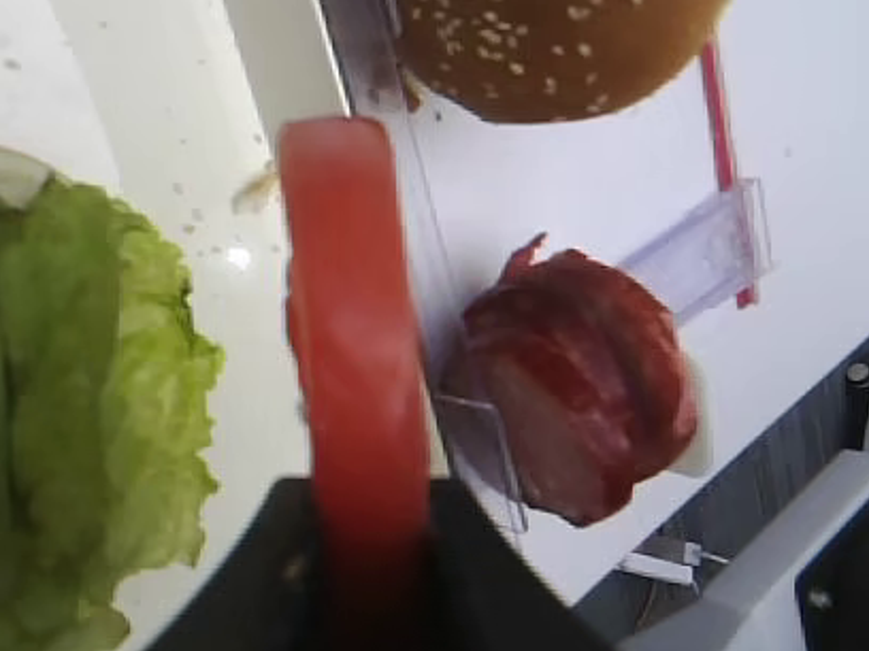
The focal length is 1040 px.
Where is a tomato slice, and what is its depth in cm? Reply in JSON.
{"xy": [350, 307], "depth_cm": 10.6}
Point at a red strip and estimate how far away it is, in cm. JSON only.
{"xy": [714, 90], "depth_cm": 37.5}
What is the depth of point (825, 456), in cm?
189.0
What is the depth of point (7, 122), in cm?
21.4
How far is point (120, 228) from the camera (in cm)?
20.0
